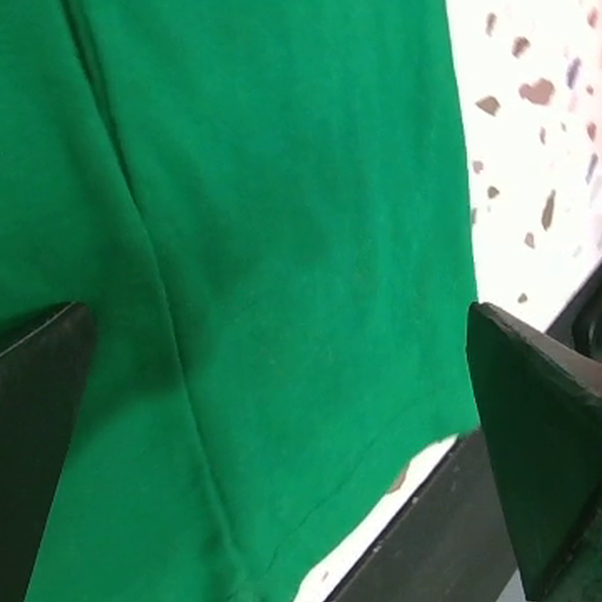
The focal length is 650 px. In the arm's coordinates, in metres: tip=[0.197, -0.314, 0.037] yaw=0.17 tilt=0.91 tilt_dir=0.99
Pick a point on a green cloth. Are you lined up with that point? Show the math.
Green cloth: at (112, 57)
Going straight down, the gripper lands at: (206, 284)
Error right in the image ≈ -0.023 m
Error up in the image ≈ 0.058 m
Image right, in the arm's axes = (cos(yaw), sin(yaw)) = (cos(0.17), sin(0.17)) = (0.986, 0.169)
Image up, in the arm's axes = (-sin(yaw), cos(yaw)) = (-0.169, 0.986)
Move = error right * image right + error up * image up = -0.023 * (0.986, 0.169) + 0.058 * (-0.169, 0.986) = (-0.032, 0.053) m
Goal = tip + move = (0.197, -0.314) + (-0.032, 0.053) = (0.165, -0.261) m
Distance to move = sqrt((-0.032)^2 + 0.053^2) = 0.062 m
Lined up (within 0.02 m)? 0.062 >= 0.02, so no
